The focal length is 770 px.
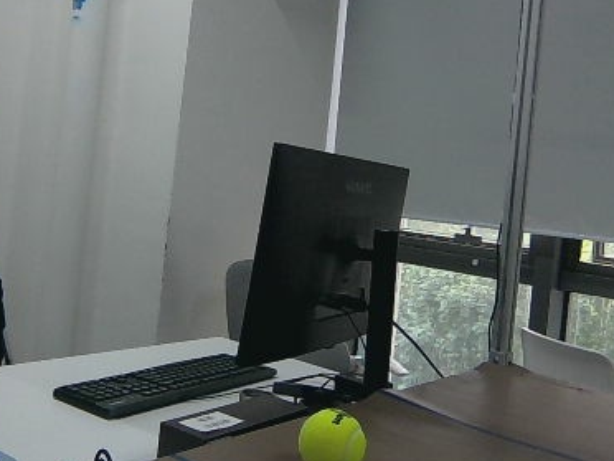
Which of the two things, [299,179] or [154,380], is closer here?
[299,179]

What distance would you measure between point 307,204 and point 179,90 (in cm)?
139.3

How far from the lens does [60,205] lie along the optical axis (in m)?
2.555

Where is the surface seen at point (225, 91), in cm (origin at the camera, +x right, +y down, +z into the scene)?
(-28.0, -47.5, 258.8)

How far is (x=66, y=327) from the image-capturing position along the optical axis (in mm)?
2603

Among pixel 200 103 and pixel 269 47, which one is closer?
pixel 200 103

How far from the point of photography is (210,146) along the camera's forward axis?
2.552 meters

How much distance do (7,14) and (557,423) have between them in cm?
219.5

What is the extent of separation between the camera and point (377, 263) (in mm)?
1255

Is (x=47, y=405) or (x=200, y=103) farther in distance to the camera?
(x=200, y=103)

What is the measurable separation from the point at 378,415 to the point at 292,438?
166mm

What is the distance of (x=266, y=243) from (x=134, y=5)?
1741 mm

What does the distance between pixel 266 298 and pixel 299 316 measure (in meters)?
0.108

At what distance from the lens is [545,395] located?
4.061ft

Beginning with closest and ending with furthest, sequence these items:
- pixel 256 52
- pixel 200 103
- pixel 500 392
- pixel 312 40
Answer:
1. pixel 500 392
2. pixel 200 103
3. pixel 256 52
4. pixel 312 40

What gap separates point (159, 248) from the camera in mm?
2435

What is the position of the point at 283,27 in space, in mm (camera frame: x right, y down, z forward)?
(-89, -764, 2834)

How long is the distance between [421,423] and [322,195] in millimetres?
365

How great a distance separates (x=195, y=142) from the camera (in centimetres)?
248.7

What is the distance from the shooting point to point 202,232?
256.6 cm

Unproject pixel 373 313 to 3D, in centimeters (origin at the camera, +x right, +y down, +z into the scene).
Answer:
(10.6, 13.1, 124.8)

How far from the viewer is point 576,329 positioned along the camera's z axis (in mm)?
2833

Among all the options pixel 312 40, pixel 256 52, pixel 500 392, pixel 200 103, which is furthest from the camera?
pixel 312 40
